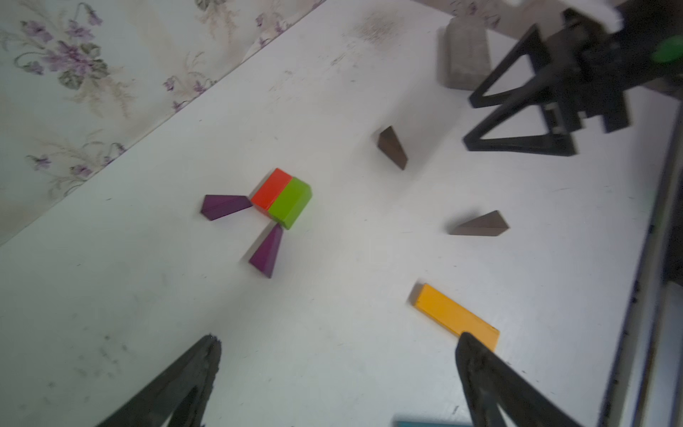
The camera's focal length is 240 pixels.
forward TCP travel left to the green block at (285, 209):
222mm
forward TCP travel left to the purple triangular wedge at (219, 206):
230mm
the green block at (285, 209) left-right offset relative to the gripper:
left: 68mm
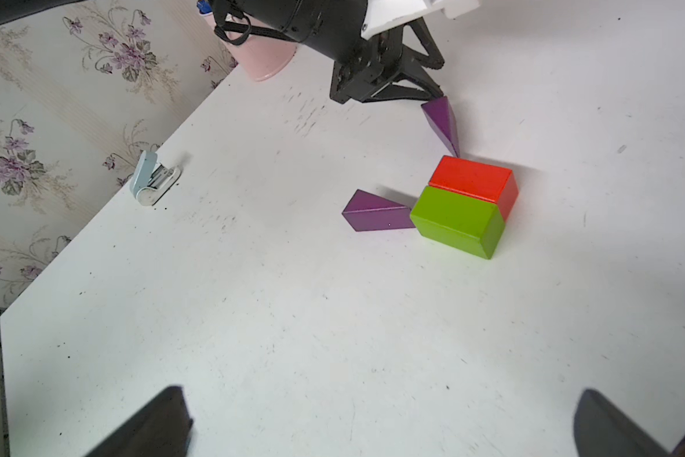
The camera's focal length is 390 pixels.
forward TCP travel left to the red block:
197mm
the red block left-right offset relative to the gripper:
right: 84mm
